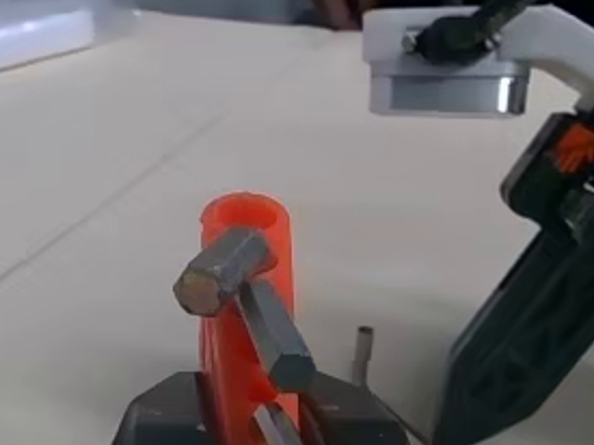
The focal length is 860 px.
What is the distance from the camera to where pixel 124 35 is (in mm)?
752

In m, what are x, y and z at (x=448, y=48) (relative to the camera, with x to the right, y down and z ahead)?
(0.036, -0.041, 0.222)

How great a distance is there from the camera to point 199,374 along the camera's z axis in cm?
9.1

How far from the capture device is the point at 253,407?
81mm

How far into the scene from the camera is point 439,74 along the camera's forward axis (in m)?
0.228

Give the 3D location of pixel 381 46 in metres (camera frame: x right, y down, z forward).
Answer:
(0.020, -0.044, 0.229)

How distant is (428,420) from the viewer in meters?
0.275

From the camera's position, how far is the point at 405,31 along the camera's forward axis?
0.225 m

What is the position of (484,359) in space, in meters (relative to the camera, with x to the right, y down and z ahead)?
(0.050, 0.038, 0.239)

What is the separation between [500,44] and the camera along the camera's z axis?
0.223m

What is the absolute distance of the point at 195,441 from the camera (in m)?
0.074

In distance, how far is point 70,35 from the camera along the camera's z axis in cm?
68.2
